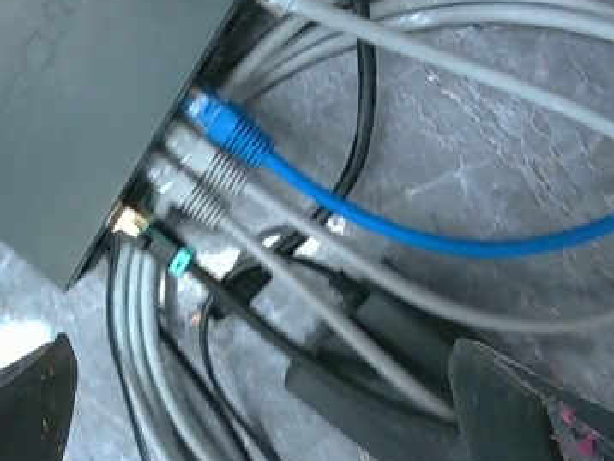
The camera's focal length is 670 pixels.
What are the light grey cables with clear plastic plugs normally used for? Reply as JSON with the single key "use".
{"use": "connecting devices to a wired network"}

Camera-to-pixel x=376, y=388 range?
Around 0.252 m

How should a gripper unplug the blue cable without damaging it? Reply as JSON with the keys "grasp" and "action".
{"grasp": "hold the connector at its plug end, not the cord", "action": "press the locking tab, then pull straight out"}

I want the one farther from the camera, the switch ports @ x=175, y=161 or pixel x=174, y=455.
Pixel x=174, y=455

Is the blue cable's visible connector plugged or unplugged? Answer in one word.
Plugged

So is the dark grey switch box @ x=52, y=41 further from the camera than 0.5 m, would you say? Write 1 for yes and 0 for no.
0

